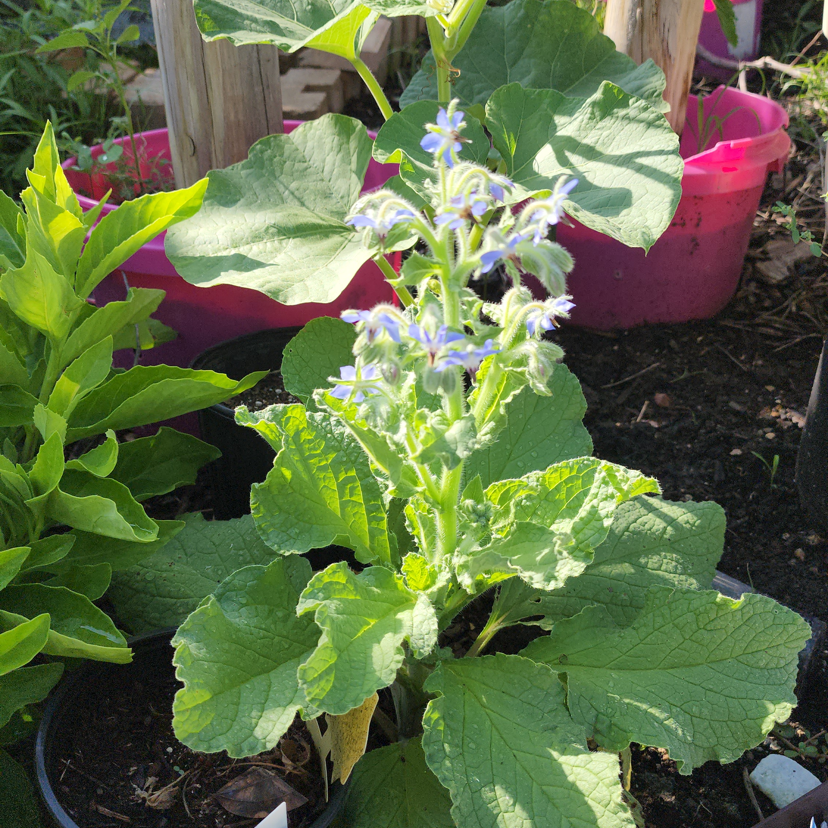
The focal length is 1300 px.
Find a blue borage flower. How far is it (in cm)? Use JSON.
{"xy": [381, 221], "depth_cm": 58.3}
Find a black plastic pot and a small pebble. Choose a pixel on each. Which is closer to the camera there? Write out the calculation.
Black plastic pot: at (222, 419), depth ≈ 83.6 cm
Small pebble: at (783, 779), depth ≈ 71.6 cm
Depths: 71.6 < 83.6
Closer to the camera: small pebble
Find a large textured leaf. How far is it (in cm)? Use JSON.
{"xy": [680, 673], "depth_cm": 67.2}
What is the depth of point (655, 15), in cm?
94.7
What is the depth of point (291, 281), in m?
0.75
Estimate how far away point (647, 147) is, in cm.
73.5
